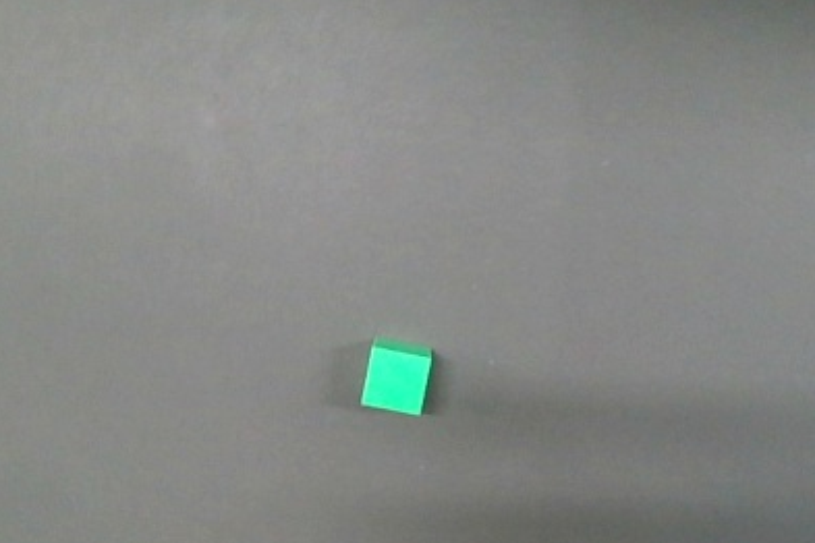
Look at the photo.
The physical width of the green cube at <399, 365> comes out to 0.036 m.
